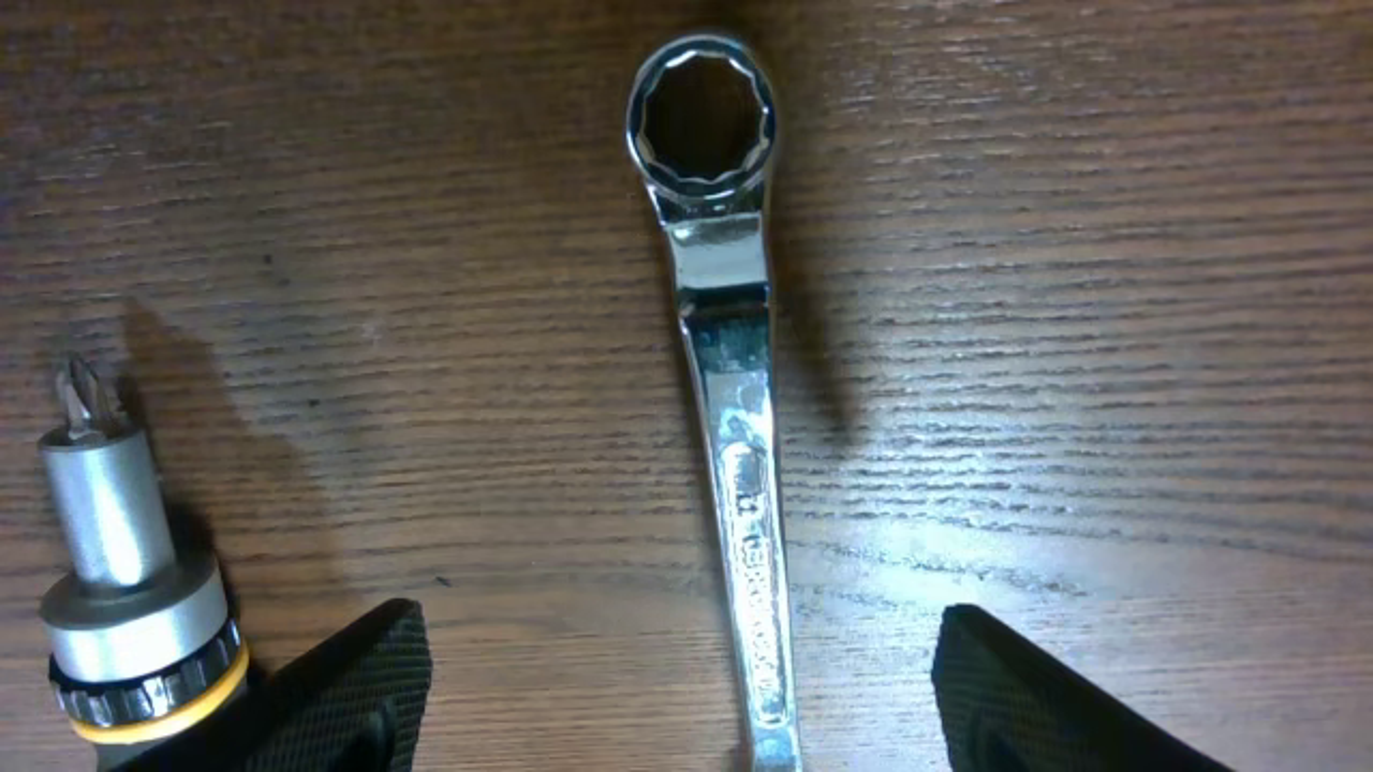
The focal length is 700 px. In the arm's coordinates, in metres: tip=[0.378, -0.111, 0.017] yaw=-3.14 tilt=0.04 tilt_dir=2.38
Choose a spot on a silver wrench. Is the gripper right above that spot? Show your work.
Silver wrench: at (702, 110)
Where the gripper would land: (675, 520)
Error right in the image ≈ 0.003 m
Error up in the image ≈ 0.065 m
Image right, in the arm's axes = (cos(yaw), sin(yaw)) = (cos(-3.14), sin(-3.14)) = (-1.000, -0.002)
Image up, in the arm's axes = (-sin(yaw), cos(yaw)) = (0.002, -1.000)
Move = error right × image right + error up × image up = 0.003 × (-1.000, -0.002) + 0.065 × (0.002, -1.000) = (-0.003, -0.065) m
Goal = tip + move = (0.378, -0.111) + (-0.003, -0.065) = (0.375, -0.176) m
Length of the move = √((-0.003)² + (-0.065)²) = 0.065 m
Lined up (within 0.02 m)? 0.065 ≥ 0.02, so no
